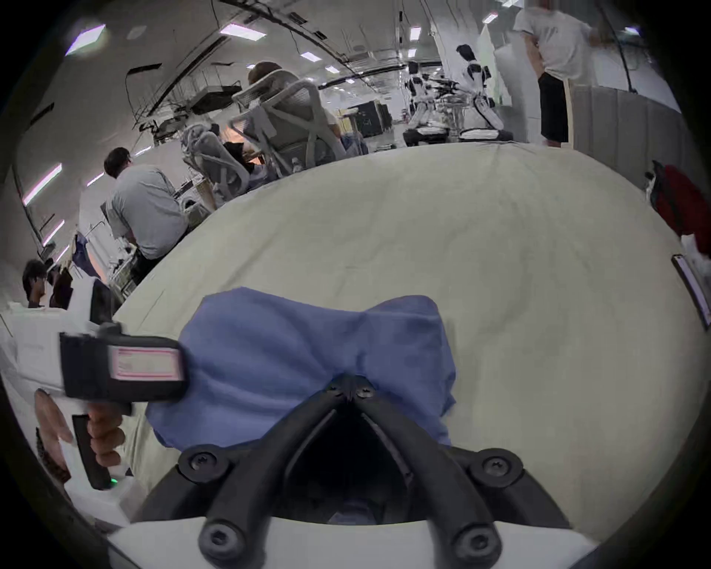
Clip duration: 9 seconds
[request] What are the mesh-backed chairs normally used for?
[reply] They are normally used for sitting on, often at a desk.
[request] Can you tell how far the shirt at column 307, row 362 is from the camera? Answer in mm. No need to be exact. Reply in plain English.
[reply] The camera sees the shirt at column 307, row 362 at a depth of 143 mm.
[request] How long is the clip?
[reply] 9 seconds
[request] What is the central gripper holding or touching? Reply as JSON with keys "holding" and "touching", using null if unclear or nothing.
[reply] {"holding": null, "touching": "blue cloth"}
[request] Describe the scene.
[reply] A wide fisheye view looks over a bed-like surface with a pale cover and a blue cloth lying on it. A hand grips a white and black handheld device on the left. Behind are people, office chairs and black-and-white robot-like machines in a large room with ceiling lights.
